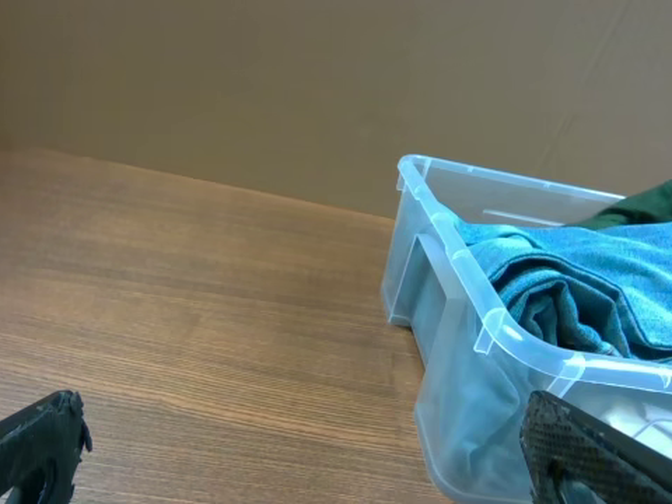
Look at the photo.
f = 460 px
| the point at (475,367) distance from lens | 255 mm |
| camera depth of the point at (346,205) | 622 mm |
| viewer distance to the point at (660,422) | 243 mm |
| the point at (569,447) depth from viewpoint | 82 mm |
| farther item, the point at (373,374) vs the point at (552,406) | the point at (373,374) |
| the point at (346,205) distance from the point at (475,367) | 393 mm |
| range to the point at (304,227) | 553 mm |
